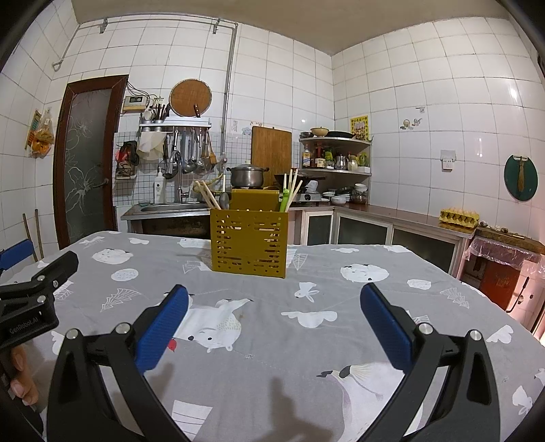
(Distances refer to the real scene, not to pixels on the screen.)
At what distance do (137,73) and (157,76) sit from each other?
20.2 centimetres

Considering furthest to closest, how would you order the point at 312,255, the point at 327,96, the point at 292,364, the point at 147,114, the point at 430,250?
the point at 327,96
the point at 147,114
the point at 430,250
the point at 312,255
the point at 292,364

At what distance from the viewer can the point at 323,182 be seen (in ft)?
7.243

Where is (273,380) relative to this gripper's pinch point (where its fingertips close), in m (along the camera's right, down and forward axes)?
(-0.001, 0.119, 0.035)

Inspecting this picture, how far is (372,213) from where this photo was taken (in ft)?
4.450

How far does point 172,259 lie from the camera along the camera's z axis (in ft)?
1.452

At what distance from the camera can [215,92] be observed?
61.41 inches

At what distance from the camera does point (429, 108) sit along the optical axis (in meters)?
1.243

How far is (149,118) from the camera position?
4.188 ft

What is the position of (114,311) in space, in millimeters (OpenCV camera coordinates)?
(-237, 133, 226)

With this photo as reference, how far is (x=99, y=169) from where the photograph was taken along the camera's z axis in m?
1.219

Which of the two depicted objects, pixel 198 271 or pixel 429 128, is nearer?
pixel 198 271

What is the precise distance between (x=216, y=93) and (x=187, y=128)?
449mm

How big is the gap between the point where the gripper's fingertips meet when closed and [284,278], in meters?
0.283

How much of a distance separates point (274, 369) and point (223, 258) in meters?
0.266

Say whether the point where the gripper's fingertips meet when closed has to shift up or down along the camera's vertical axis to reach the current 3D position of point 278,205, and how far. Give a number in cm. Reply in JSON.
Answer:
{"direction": "up", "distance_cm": 7.5}

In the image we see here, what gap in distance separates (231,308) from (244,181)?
1262 mm

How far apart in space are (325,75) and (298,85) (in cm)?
52.9

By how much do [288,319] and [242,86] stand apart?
79.31 inches

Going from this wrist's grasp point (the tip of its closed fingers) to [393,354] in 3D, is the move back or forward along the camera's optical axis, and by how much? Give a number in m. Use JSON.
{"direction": "back", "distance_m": 0.066}

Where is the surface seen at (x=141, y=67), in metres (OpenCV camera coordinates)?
(-1.137, -1.341, 1.154)

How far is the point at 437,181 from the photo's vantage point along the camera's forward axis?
1.330 m

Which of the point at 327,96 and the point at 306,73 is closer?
the point at 306,73

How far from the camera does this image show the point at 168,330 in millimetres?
78

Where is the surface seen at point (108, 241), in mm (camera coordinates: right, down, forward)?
(-504, 56, 496)

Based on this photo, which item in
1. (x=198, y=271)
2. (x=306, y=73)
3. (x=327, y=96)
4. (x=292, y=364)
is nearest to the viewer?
(x=292, y=364)

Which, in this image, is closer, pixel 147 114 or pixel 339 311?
pixel 339 311
